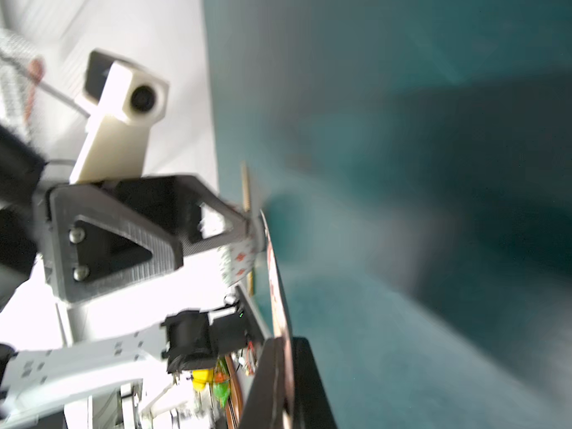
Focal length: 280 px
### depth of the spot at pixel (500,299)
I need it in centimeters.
10.9 centimeters

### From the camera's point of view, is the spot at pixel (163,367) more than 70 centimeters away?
no

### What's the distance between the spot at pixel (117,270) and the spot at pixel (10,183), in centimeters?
11.9 centimeters

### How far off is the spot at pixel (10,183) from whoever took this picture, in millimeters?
195 millimeters

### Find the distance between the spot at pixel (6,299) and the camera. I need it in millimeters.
226 millimeters

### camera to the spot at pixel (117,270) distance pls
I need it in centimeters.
15.9 centimeters

